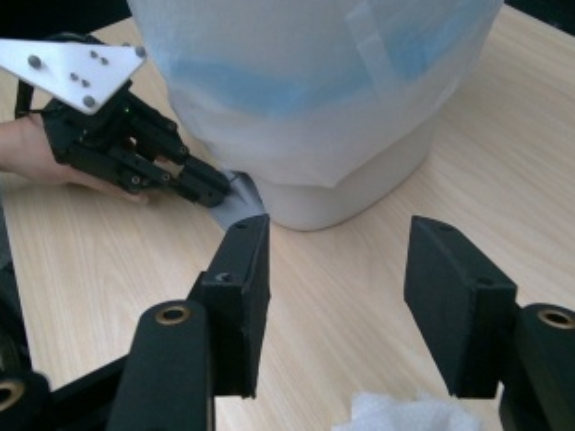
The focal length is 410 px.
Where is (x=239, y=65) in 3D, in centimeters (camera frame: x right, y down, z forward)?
(-2.3, -7.1, 19.3)

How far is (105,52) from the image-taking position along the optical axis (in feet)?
0.845

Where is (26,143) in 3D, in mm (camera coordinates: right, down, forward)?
(-200, -55, 315)

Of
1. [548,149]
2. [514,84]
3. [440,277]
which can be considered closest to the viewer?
[440,277]

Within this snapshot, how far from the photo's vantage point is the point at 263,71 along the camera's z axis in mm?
191

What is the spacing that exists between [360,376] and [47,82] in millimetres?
261

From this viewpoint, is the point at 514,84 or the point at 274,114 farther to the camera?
the point at 514,84

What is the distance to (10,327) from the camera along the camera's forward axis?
1.350 feet

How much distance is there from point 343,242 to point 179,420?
0.907 feet

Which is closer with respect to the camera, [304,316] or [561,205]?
[304,316]

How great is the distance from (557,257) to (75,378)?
35.5cm

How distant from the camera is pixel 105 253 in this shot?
0.344 metres

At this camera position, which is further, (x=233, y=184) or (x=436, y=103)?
(x=233, y=184)

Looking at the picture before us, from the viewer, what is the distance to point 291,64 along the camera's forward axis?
18.5 centimetres

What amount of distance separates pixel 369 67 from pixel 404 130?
0.067m

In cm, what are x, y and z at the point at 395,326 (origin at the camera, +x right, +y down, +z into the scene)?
(7.4, 7.6, 27.4)

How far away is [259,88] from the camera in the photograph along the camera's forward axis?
200 mm

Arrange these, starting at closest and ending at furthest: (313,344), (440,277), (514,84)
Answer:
(440,277) → (313,344) → (514,84)

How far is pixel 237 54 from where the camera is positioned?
188 mm

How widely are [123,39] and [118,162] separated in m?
0.327

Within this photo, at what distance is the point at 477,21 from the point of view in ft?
0.680

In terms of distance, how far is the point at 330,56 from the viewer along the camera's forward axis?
182 mm

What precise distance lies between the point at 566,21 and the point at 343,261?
1.677 m
